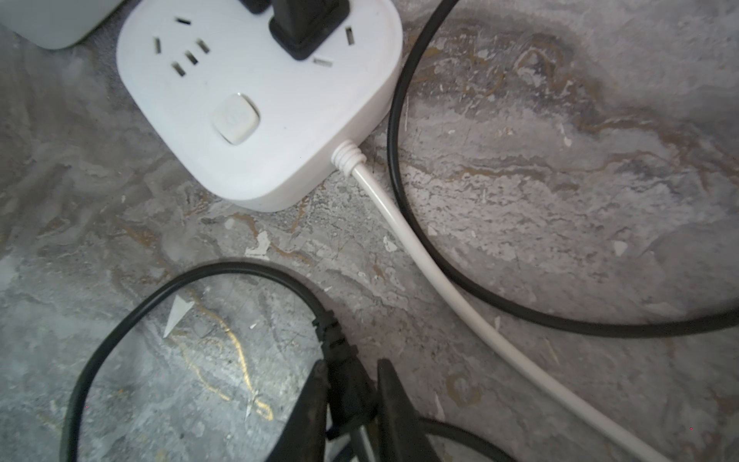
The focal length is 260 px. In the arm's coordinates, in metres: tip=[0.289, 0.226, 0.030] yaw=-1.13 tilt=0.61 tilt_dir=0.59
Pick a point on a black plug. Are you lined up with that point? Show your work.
Black plug: pixel (304, 21)
Going straight down, the gripper lands at: (356, 374)
Gap right in the picture ~ -0.016 m
Gap up in the picture ~ 0.114 m
Picture right, in the arm's axes = (cos(yaw), sin(yaw)) = (cos(-1.13), sin(-1.13)) = (0.427, -0.904)
Picture up, in the arm's axes = (-sin(yaw), cos(yaw)) = (0.904, 0.427)
Move = gap right * picture right + gap up * picture up = -0.016 * (0.427, -0.904) + 0.114 * (0.904, 0.427) = (0.096, 0.063) m
New position = tip + move = (0.289, 0.226) + (0.096, 0.063) = (0.385, 0.289) m
Distance to move = sqrt(0.096**2 + 0.063**2) = 0.115 m
Lined up (within 0.02 m)? 0.115 >= 0.02, so no
